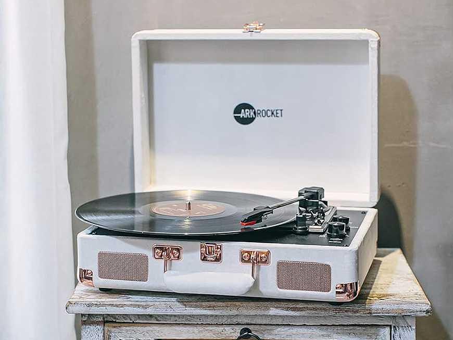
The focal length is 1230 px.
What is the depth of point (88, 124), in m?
1.906
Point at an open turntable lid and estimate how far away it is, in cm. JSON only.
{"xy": [256, 111], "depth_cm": 179.9}
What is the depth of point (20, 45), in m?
1.733
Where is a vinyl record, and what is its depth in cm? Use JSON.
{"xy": [182, 213], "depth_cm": 159.5}
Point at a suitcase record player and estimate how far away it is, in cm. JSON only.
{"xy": [251, 153], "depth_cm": 181.5}
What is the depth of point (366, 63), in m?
1.741
